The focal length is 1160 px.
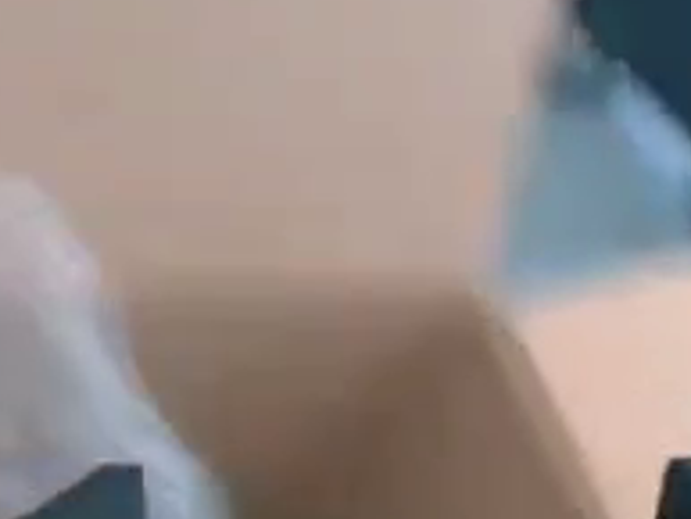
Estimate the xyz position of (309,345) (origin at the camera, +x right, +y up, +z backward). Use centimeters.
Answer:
(-1.2, -2.9, -38.4)

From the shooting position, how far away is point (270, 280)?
35.9 centimetres

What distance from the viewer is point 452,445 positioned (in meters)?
0.405

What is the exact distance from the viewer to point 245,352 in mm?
370

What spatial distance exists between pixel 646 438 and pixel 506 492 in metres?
0.048

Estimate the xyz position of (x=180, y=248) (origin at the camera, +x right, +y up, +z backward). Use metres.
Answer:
(-0.048, 0.003, -0.335)

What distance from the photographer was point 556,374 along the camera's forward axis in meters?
0.385

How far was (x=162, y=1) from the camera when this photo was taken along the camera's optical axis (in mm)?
296

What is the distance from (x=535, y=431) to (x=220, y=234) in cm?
12.1

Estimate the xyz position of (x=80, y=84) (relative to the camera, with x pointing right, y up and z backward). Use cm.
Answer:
(-6.7, 4.4, -29.2)

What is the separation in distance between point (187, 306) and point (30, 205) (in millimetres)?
67

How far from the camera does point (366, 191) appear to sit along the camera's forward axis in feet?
1.188

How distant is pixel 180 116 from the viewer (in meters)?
0.314

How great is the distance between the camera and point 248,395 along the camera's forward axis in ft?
1.263

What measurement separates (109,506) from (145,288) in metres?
0.248

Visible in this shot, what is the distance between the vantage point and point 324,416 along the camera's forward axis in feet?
1.346
